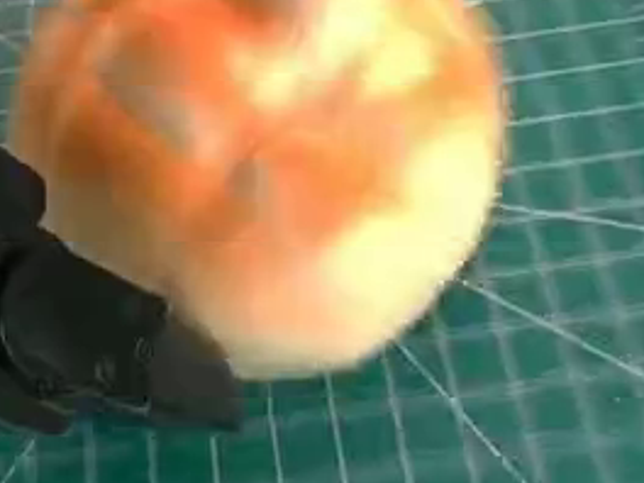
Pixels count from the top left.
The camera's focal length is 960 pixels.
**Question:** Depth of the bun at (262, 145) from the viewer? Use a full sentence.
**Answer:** Seen from the camera, the bun at (262, 145) lies at a depth of 11.5 cm.

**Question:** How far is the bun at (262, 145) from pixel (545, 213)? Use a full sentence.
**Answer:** The vector from the bun at (262, 145) to pixel (545, 213) has a length of 6.8 cm.

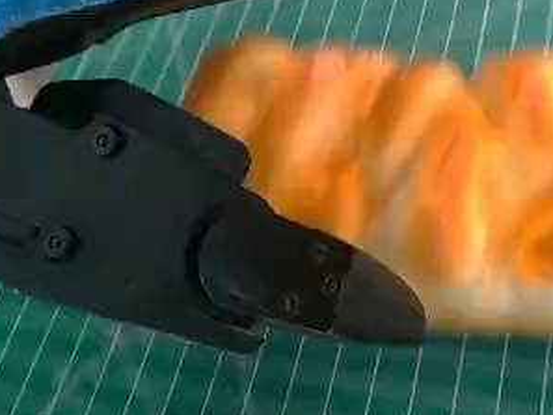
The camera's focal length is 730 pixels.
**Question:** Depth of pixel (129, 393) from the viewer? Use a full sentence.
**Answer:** Seen from the camera, pixel (129, 393) lies at a depth of 19.1 cm.

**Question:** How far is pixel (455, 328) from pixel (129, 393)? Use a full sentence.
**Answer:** The vector from pixel (455, 328) to pixel (129, 393) has a length of 8.2 cm.

